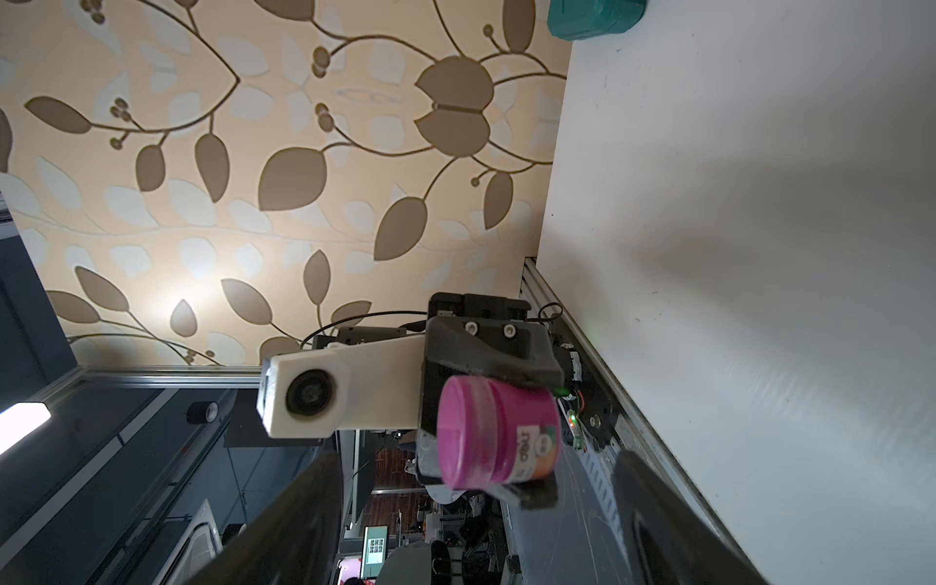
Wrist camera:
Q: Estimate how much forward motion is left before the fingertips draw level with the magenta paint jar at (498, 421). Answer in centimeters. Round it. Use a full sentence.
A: Only counting the approach direction, the magenta paint jar at (498, 421) is forward of the fingertip plane by 1 centimeter.
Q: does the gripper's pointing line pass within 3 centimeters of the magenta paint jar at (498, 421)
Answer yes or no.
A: Yes
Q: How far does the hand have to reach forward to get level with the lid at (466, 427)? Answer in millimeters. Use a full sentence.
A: The lid at (466, 427) lies ahead of the gripper tips, along the gripper axis, by 9 millimeters.
